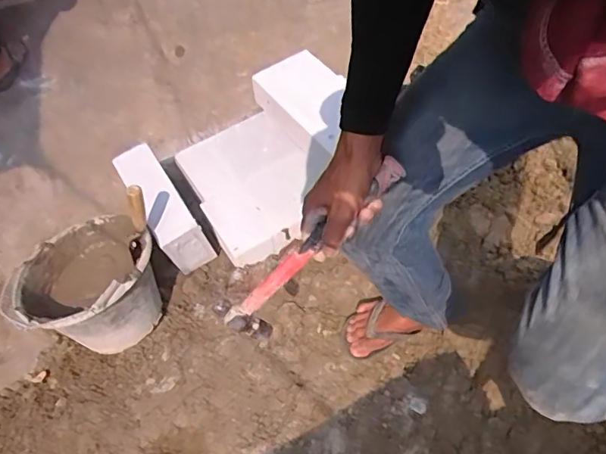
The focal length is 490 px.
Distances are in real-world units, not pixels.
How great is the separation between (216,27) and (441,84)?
1114 mm

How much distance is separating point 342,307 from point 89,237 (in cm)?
57.4

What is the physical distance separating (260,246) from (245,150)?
277 millimetres

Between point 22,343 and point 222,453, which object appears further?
point 22,343

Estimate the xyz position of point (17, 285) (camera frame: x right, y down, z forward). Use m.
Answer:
(-0.554, 0.114, 0.954)

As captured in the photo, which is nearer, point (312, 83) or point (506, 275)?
point (506, 275)

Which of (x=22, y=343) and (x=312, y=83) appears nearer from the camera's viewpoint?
(x=22, y=343)

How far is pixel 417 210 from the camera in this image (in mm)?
615

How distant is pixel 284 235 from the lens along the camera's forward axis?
117.6cm

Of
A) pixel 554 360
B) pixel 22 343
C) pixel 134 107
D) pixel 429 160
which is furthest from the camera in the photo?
pixel 134 107

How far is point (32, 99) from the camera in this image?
1436 millimetres

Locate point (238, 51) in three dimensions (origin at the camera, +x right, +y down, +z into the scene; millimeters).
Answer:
(-196, -534, 1482)

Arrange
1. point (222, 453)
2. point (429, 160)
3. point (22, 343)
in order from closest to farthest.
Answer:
point (429, 160), point (222, 453), point (22, 343)

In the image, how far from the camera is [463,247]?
1.132 m

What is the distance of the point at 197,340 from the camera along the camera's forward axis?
1.044m

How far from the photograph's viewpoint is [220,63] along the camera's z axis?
1.467 metres

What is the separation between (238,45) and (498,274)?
3.291 feet

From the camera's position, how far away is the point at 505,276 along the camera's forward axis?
3.476 feet

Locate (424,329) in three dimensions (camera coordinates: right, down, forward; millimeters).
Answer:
(249, 210, 1008)

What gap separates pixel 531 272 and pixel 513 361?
57.2cm

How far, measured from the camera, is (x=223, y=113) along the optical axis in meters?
1.425

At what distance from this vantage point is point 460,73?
557mm

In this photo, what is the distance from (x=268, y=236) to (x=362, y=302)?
27.8 cm
